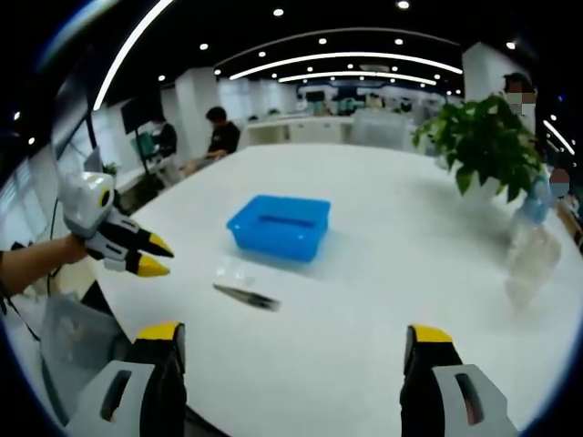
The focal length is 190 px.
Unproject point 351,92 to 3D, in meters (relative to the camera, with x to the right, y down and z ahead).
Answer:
(1.345, -3.304, 3.543)

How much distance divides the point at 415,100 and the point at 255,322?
4.71m

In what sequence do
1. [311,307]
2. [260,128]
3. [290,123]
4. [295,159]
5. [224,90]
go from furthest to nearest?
[224,90] > [260,128] > [290,123] > [295,159] > [311,307]

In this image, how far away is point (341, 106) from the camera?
11.288 feet

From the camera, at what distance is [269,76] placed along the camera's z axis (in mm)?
4080

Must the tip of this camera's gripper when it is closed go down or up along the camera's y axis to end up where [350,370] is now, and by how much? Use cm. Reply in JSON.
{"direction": "down", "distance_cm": 10.0}

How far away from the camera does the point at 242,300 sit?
272 millimetres

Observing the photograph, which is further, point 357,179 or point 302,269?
point 357,179

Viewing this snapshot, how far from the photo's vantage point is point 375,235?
355mm

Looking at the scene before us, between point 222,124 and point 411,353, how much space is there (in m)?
2.20

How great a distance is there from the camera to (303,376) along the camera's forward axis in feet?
0.58

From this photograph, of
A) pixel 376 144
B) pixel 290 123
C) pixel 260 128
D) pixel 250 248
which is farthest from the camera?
pixel 260 128

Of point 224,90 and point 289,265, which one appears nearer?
point 289,265

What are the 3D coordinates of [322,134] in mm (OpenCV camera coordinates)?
(349, -1231, 2195)

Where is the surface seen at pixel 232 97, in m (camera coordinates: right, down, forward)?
(-1.520, -3.311, 3.743)

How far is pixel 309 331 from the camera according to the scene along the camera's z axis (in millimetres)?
223

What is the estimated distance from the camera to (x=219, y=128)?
1.75m

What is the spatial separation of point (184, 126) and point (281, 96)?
2862 mm

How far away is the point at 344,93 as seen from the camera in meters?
3.64

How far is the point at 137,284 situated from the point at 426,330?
1.580 feet

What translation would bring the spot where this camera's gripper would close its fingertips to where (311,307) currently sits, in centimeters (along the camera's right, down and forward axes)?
(1.9, 4.3, 12.8)

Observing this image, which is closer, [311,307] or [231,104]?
[311,307]

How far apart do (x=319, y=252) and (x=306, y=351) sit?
176 mm

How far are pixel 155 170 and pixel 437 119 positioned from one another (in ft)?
7.82

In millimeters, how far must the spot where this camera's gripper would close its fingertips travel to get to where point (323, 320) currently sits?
127

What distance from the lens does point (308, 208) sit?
386 millimetres

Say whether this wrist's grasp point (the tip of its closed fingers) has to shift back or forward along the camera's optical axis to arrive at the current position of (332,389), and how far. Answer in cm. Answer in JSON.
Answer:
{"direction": "forward", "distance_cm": 3.4}
